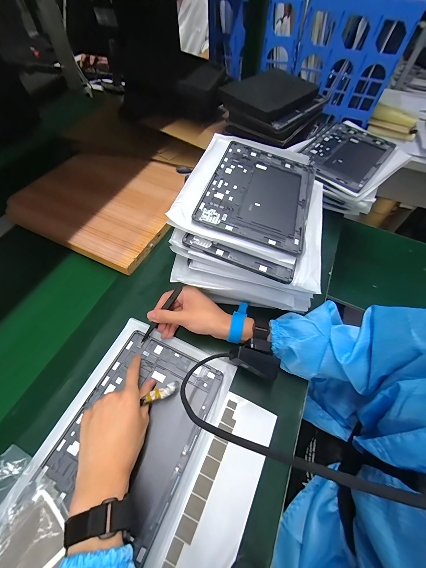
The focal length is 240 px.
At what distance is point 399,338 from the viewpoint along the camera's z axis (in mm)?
299

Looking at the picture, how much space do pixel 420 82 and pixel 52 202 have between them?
1.912 m

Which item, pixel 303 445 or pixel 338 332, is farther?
pixel 303 445

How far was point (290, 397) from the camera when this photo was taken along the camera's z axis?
15.27 inches

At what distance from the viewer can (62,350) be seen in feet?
1.314

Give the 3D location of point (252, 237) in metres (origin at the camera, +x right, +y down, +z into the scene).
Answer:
(0.058, -0.068, 0.356)

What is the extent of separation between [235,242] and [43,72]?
128.4 centimetres

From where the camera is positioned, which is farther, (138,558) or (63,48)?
(63,48)

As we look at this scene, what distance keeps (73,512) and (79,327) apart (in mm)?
263

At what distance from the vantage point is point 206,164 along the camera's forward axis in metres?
0.438

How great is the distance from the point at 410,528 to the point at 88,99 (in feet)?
4.596

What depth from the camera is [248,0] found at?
0.616 metres

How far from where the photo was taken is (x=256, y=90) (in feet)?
2.194

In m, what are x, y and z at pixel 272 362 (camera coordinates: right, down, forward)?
(0.087, 0.115, 0.355)

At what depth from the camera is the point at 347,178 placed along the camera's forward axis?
0.531 meters

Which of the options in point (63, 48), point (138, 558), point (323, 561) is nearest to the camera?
point (138, 558)

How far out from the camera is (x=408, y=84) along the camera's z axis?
4.542ft

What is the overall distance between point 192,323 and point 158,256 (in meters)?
0.186

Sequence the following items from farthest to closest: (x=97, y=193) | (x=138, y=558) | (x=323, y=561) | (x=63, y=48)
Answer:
(x=63, y=48) > (x=97, y=193) > (x=323, y=561) > (x=138, y=558)

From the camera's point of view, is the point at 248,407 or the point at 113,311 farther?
the point at 113,311

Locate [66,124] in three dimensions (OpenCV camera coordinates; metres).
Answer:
(-0.491, -0.534, 0.815)

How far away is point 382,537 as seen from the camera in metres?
0.252

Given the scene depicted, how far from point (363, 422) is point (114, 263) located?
494 mm
